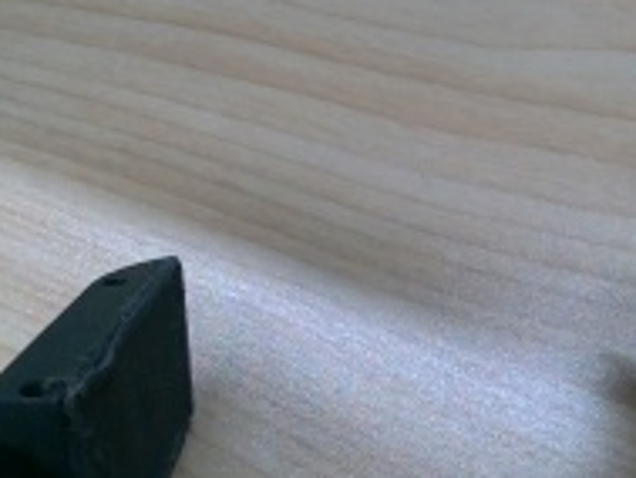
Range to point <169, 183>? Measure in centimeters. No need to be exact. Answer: ~13 cm
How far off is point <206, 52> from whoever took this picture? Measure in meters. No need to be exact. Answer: ~0.14 m
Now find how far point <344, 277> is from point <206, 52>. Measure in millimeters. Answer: ~55 mm
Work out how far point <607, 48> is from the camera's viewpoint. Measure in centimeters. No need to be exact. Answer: ~14 cm
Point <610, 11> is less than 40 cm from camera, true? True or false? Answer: true
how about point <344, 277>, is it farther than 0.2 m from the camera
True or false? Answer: false
